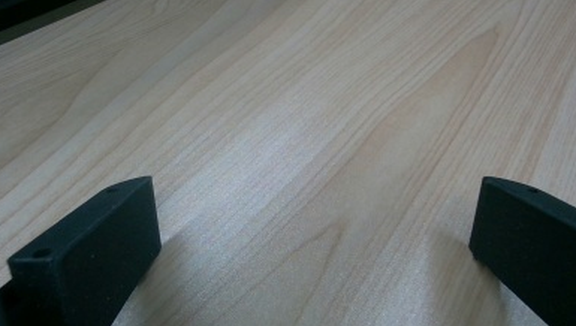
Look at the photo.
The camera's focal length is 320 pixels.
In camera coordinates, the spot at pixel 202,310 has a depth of 3.3 inches.
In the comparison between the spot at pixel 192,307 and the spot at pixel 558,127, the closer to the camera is the spot at pixel 192,307.
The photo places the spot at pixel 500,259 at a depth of 3.0 inches.
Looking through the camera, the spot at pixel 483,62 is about 5.9 inches away.
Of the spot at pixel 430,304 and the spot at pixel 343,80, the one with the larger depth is the spot at pixel 343,80.
